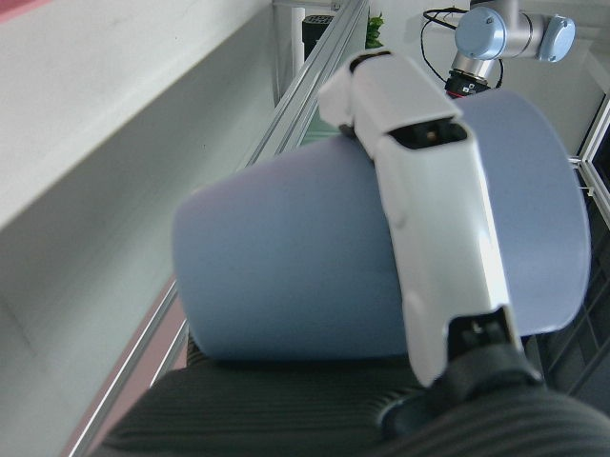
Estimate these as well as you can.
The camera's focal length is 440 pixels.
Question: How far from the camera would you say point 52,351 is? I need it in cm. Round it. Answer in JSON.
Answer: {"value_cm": 43}

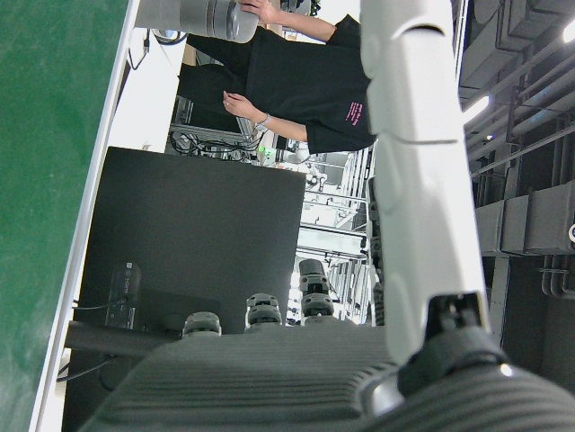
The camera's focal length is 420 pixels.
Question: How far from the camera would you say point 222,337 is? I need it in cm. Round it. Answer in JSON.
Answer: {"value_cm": 10}

